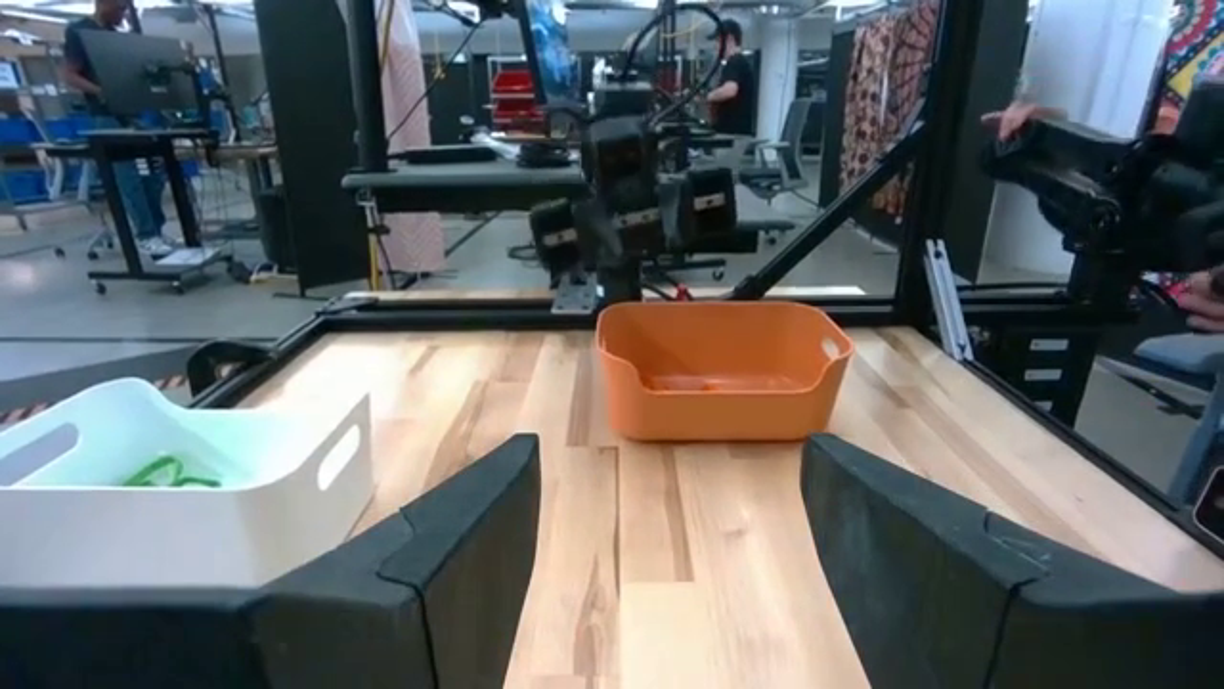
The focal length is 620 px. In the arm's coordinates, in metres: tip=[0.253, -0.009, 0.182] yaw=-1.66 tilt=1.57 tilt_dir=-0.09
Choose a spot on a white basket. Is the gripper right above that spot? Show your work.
White basket: at (96, 534)
Spot straight below the gripper: below the image
Gap right in the image ≈ -0.281 m
Gap up in the image ≈ 0.167 m
Image right, in the arm's axes = (cos(yaw), sin(yaw)) = (cos(-1.66), sin(-1.66)) = (-0.089, -0.996)
Image up, in the arm's axes = (-sin(yaw), cos(yaw)) = (0.996, -0.089)
Move = gap right × image right + gap up × image up = -0.281 × (-0.089, -0.996) + 0.167 × (0.996, -0.089) = (0.191, 0.265) m
Target = tip + move = (0.253, -0.009) + (0.191, 0.265) = (0.444, 0.256) m
Distance to move = √(0.191² + 0.265²) = 0.327 m
Lined up (within 0.02 m)? 0.327 ≥ 0.02, so no
